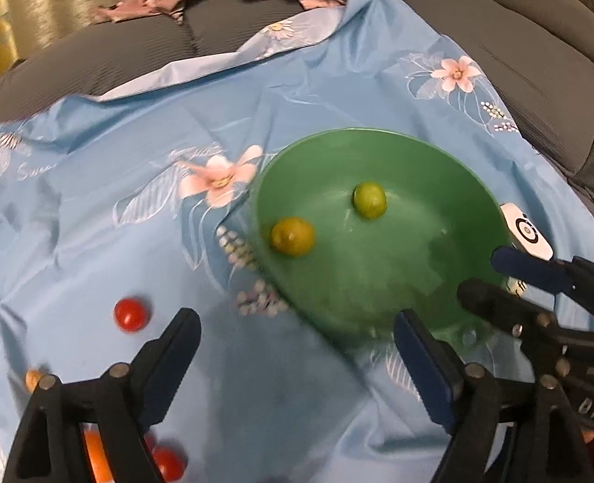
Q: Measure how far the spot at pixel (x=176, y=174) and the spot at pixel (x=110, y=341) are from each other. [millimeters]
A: 182 millimeters
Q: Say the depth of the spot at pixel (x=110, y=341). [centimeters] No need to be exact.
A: Somewhere near 20 centimeters.
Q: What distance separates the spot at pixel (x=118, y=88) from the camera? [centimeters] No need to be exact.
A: I'd say 38 centimeters.
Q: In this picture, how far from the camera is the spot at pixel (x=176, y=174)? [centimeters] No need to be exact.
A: 28 centimeters from the camera.
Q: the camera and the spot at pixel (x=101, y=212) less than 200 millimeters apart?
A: No
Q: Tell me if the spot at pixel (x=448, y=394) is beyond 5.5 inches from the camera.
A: No
